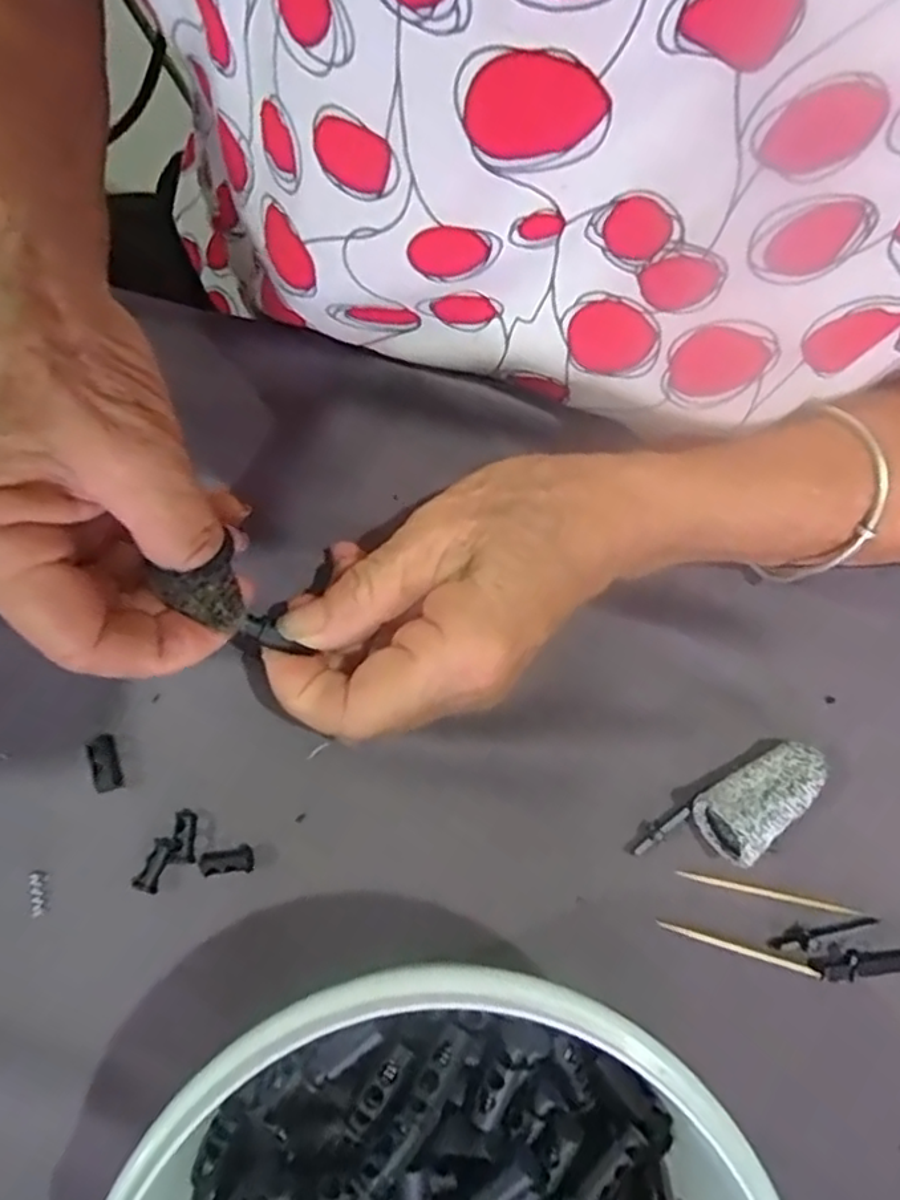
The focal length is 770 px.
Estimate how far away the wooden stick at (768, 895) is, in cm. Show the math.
Edges: (676, 873), (860, 914)
Physical size ≈ 6.4 cm
Size in the image = √((860 − 676)² + (914 − 873)²) = 189 px
Depth = focal length × physical size / size in the image = 770 × 6.4 / 189 = 26.1 cm
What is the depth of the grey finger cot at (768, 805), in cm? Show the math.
Edges: (711, 848), (813, 747)
Physical size ≈ 4.8 cm
Size in the image = √((813 − 711)² + (848 − 747)²) = 144 px
Depth = focal length × physical size / size in the image = 770 × 4.8 / 144 = 25.7 cm
